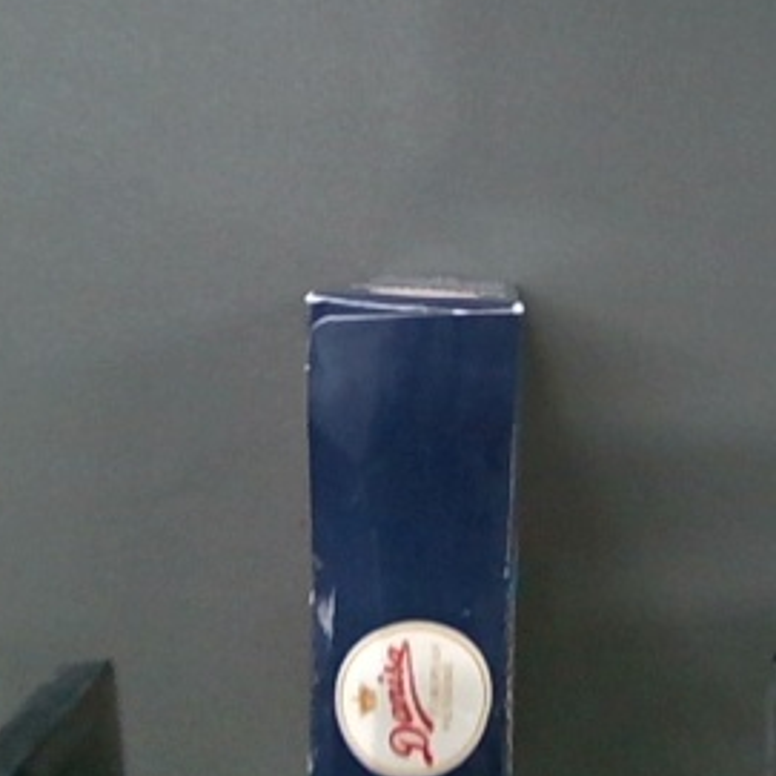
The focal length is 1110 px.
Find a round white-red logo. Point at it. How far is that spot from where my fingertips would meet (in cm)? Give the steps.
Where the fingertips would meet: at (432, 657), depth ≈ 16.3 cm
Round white-red logo: at (416, 697), depth ≈ 21.3 cm
Ahead = object depth − fingertip depth = 21.3 − 16.3 = 5.0 cm
Right of the fingertips ≈ -0.7 cm
Down from the fingertips ≈ 2.3 cm
Straight-line distance = √(ahead² + right² + down²) = √(5.0² + (-0.7)² + 2.3²) = 5.5 cm
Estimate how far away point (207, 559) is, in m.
0.329
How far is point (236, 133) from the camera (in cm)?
32.5
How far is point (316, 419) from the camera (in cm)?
21.1
